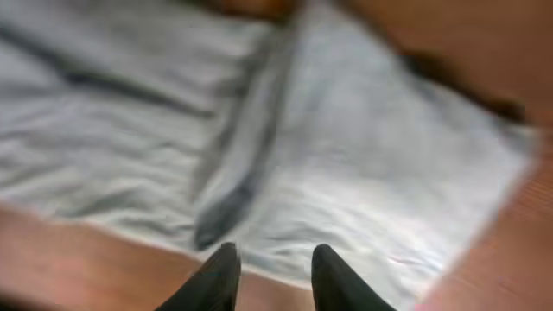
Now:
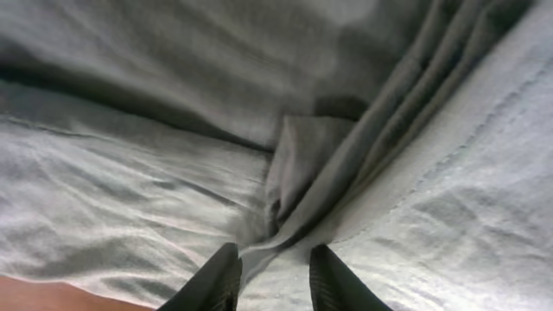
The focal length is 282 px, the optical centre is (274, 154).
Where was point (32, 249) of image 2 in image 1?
[72, 198]
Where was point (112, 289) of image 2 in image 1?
[121, 228]
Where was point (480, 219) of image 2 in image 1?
[318, 145]
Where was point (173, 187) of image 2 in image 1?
[164, 146]
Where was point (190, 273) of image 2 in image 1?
[173, 211]
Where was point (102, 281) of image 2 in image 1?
[115, 220]
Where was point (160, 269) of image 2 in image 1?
[154, 210]
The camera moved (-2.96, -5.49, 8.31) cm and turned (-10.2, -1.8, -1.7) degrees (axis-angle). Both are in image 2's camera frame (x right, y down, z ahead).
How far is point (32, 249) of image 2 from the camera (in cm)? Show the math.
In image 1: (72, 198)
Lens distortion: small
With the camera's turn undone = (72, 198) rotated by (10.2, 1.8, 1.7) degrees = (87, 141)
Disparity in y = 141 - 249 = -108 px
Pixels from centre = 141 - 154 = -13 px
Depth = (focal length * move down - pixels from centre * move ahead) / disparity = (282 * (-5.49) - (-13) * 8.31) / (-108) = (-1548.18 - (-108.03)) / (-108) = -1440.15 / (-108) = 13.3 cm
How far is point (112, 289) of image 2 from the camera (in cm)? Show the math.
In image 1: (121, 228)
Lens distortion: small
With the camera's turn undone = (121, 228) rotated by (10.2, 1.8, 1.7) degrees = (135, 171)
Disparity in y = 171 - 289 = -118 px
Pixels from centre = 171 - 154 = 17 px
Depth = (focal length * move down - pixels from centre * move ahead) / disparity = (282 * (-5.49) - 17 * 8.31) / (-118) = (-1548.18 - 141.27) / (-118) = -1689.45 / (-118) = 14.3 cm
